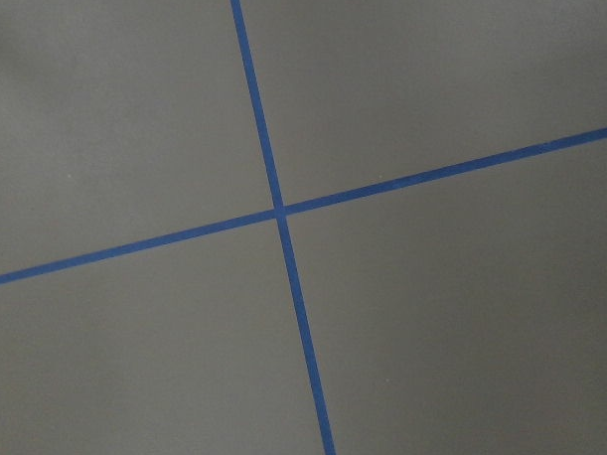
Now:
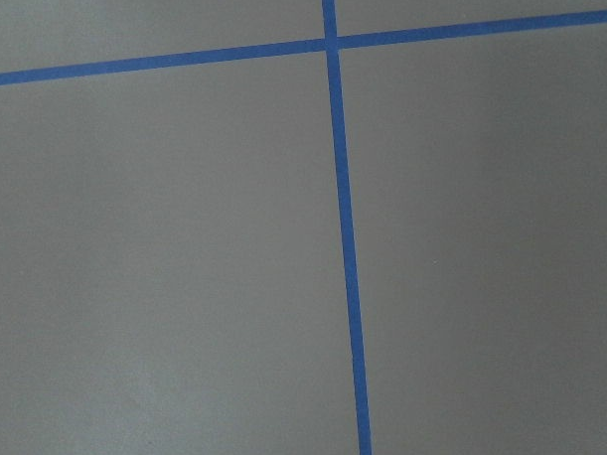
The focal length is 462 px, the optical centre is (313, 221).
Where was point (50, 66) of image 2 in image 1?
[65, 258]
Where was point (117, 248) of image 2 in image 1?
[128, 400]
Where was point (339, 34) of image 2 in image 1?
[285, 204]
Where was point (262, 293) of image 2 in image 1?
[249, 426]
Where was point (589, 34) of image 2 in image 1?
[484, 175]
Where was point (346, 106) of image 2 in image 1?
[297, 260]
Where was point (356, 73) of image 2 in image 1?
[302, 232]
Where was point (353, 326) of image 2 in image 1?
[329, 447]
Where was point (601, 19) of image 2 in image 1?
[492, 162]
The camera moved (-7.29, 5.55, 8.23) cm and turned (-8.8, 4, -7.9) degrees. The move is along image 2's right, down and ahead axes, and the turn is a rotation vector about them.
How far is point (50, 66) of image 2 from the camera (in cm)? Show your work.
Same point in image 1: (65, 258)
Lens distortion: small
With the camera's turn undone = (65, 258) rotated by (8.8, -4, 7.9) degrees = (22, 149)
Parallax in y = 149 - 66 = 83 px
Pixels from centre = 149 - 221 = -72 px
Depth = (focal length · move down - pixels from centre · move ahead) / parallax = (462 · 5.55 - (-72) · 8.23) / 83 = (2564.1 - (-592.56)) / 83 = 3156.66 / 83 = 38.0 cm
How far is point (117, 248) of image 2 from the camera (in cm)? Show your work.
Same point in image 1: (128, 400)
Lens distortion: small
With the camera's turn undone = (128, 400) rotated by (8.8, -4, 7.9) degrees = (80, 298)
Parallax in y = 298 - 248 = 50 px
Pixels from centre = 298 - 221 = 77 px
Depth = (focal length · move down - pixels from centre · move ahead) / parallax = (462 · 5.55 - 77 · 8.23) / 50 = (2564.1 - 633.71) / 50 = 1930.39 / 50 = 38.6 cm
